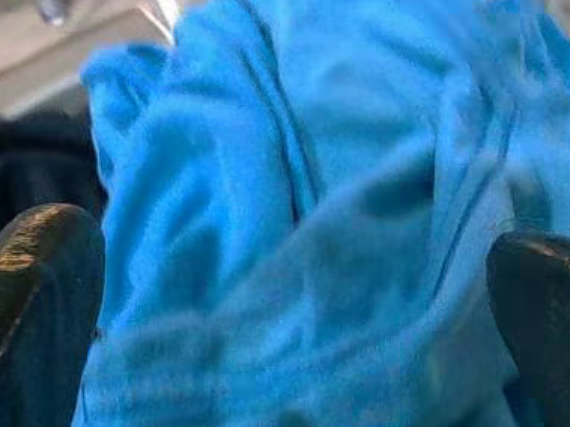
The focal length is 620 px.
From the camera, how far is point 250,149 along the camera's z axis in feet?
0.540

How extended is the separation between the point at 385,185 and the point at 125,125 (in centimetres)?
11.4

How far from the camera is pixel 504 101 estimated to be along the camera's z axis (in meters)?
0.168

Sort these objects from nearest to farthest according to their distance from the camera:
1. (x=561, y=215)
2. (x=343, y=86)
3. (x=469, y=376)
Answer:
(x=469, y=376), (x=561, y=215), (x=343, y=86)

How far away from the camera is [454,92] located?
6.44 inches

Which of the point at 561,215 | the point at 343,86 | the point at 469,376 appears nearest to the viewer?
the point at 469,376

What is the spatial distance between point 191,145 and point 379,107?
0.176ft

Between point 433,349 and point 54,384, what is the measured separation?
6.8 cm

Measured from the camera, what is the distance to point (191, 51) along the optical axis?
0.199m

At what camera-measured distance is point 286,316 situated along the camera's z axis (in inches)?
4.83

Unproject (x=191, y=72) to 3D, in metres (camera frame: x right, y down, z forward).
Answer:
(-0.029, -0.044, 0.186)

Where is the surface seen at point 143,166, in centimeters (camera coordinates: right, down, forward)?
(-4.0, -1.3, 16.9)

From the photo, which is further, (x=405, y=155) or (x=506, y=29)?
(x=506, y=29)

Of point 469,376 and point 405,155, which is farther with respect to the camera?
point 405,155

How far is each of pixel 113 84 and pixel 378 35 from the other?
10.8 cm

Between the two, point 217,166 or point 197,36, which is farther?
point 197,36

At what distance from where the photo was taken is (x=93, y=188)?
21.8 cm

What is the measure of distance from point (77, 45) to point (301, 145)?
2.414 ft

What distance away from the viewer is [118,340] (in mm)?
122

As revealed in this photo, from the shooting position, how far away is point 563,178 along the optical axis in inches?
5.86

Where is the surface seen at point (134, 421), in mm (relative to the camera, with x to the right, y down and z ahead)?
(-28, 39, 113)

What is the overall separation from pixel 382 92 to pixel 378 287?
2.72 inches

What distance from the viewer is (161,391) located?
116mm
